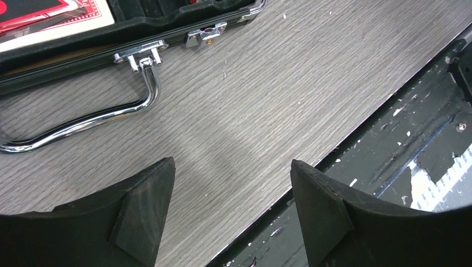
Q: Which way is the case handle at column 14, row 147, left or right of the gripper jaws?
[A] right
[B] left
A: B
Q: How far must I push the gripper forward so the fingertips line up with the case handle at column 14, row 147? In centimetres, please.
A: 0.9 cm.
